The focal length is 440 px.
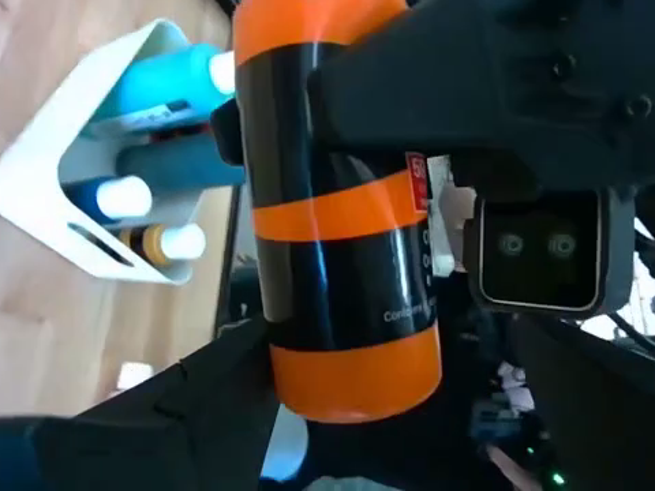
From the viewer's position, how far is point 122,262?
350 millimetres

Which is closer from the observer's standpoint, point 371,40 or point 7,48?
point 371,40

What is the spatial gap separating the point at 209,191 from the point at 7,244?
235 mm

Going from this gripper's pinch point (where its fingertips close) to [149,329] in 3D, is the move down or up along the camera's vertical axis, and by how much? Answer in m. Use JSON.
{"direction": "down", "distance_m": 0.062}

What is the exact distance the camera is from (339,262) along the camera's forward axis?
0.078 m

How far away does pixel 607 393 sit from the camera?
0.227ft

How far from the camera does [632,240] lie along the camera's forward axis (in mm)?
141

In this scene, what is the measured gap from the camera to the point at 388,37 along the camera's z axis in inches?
2.76

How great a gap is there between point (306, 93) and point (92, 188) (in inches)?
10.91

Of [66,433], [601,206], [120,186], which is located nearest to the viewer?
[66,433]

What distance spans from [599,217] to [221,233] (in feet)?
1.549

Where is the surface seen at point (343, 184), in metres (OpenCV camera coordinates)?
(0.003, -0.010, 0.077)

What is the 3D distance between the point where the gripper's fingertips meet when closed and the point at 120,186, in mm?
257

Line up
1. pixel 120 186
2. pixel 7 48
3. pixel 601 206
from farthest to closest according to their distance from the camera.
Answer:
1. pixel 7 48
2. pixel 120 186
3. pixel 601 206

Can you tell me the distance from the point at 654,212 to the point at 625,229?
0.047m

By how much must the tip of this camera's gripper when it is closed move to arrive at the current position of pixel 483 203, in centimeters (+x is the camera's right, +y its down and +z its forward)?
(4.1, -3.6, 5.8)

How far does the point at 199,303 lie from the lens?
1.680 ft

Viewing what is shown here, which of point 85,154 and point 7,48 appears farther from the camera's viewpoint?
point 85,154

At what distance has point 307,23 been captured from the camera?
0.076 metres

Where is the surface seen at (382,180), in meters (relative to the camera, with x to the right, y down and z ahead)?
(0.010, -0.011, 0.078)

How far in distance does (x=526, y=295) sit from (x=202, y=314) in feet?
1.394

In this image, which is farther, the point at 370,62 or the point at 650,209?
the point at 650,209

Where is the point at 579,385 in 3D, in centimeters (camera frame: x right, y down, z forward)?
(4.7, 2.6, 7.7)

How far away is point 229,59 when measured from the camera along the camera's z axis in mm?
323

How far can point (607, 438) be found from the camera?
0.070 metres

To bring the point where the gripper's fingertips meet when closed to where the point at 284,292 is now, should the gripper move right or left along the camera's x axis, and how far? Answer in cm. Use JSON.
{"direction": "left", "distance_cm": 2.7}

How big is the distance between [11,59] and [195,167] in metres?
0.147
